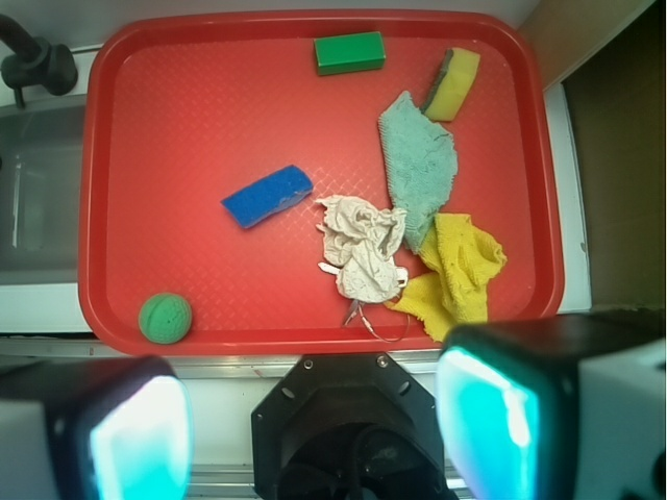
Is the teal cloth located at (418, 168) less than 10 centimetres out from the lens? no
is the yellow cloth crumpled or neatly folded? The yellow cloth is crumpled.
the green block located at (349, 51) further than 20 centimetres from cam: yes
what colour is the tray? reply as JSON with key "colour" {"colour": "red"}
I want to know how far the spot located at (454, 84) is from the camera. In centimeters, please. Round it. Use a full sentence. The distance between the camera and the spot located at (454, 84) comes out to 27 centimetres.
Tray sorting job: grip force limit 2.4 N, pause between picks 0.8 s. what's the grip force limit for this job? 2.4 N
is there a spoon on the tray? No, no spoon there
